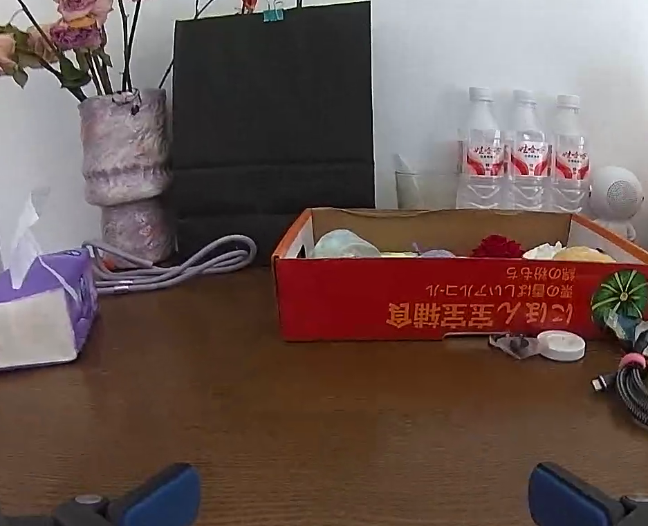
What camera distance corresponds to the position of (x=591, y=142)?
0.68 m

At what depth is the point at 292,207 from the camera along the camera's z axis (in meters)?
0.64

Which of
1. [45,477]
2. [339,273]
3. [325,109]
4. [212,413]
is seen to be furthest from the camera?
[325,109]

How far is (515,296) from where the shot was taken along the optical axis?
38.9 cm

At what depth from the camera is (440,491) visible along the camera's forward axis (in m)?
0.23

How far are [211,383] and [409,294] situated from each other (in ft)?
0.54

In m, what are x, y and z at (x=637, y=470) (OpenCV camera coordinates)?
(0.172, 0.109, 0.229)

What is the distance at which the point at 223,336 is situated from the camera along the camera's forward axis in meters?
0.44

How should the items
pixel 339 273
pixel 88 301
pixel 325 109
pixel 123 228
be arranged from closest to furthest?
1. pixel 339 273
2. pixel 88 301
3. pixel 325 109
4. pixel 123 228

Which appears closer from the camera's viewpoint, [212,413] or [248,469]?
[248,469]

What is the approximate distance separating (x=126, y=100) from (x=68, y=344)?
0.35m

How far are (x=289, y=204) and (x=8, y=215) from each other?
523 millimetres

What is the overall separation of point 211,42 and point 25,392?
1.505 ft

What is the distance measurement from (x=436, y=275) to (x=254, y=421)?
177 mm

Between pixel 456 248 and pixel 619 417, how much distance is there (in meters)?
0.35

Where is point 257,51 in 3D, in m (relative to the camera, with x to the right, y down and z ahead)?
(-0.084, -0.262, 0.598)

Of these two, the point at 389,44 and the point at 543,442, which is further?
the point at 389,44

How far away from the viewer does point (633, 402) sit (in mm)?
276

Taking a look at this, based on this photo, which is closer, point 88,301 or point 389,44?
point 88,301

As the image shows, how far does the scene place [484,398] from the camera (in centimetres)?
31.9

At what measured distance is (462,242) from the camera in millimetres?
605

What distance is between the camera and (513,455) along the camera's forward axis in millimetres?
258

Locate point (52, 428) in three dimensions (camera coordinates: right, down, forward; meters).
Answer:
(-0.187, 0.105, 0.303)
